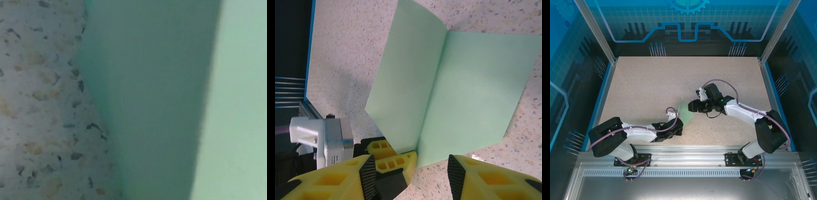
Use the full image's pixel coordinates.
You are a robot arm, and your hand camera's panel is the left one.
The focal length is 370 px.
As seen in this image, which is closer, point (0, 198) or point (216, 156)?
point (0, 198)

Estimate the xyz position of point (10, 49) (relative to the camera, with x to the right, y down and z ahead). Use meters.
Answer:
(-0.032, -0.013, 0.098)

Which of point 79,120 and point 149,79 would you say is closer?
point 149,79

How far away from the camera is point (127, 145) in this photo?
3.44 inches

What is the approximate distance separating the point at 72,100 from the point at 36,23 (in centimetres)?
2.3

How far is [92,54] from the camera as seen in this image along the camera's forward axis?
95mm

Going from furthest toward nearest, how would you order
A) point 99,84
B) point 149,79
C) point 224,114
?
1. point 224,114
2. point 99,84
3. point 149,79

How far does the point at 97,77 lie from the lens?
0.310 feet

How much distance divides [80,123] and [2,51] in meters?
0.027

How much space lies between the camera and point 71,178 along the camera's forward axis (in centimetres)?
9.4

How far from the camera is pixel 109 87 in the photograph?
0.294ft

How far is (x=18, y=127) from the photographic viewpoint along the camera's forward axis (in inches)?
3.70

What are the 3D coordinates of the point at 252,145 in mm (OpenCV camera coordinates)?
(36, 14, 112)

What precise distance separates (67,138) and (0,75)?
0.076ft

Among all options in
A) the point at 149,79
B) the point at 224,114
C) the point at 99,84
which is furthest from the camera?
the point at 224,114

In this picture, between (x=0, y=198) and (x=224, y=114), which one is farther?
(x=224, y=114)

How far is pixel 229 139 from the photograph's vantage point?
0.366ft

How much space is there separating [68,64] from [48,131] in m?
0.019

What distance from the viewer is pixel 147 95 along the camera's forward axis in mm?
74

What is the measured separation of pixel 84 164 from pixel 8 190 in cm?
2.0

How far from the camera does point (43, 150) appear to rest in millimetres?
94

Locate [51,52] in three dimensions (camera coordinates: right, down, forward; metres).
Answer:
(-0.022, -0.012, 0.101)

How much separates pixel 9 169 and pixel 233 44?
7.9cm
